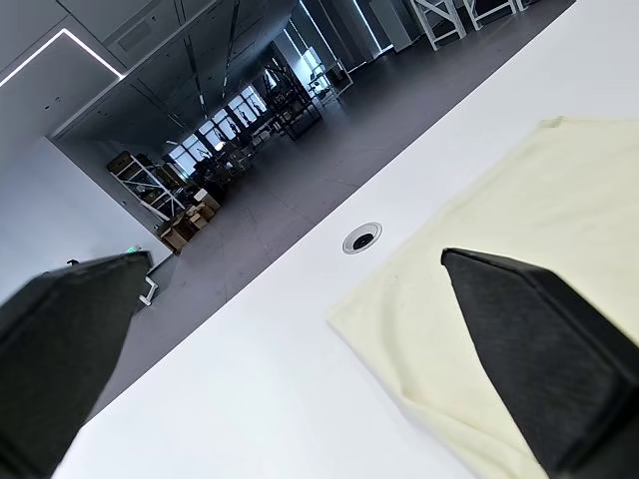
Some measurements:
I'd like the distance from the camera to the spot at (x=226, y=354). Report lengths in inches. 18.9 in
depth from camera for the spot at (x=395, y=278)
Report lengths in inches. 14.0 in
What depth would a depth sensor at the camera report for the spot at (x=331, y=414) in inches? 10.3 in
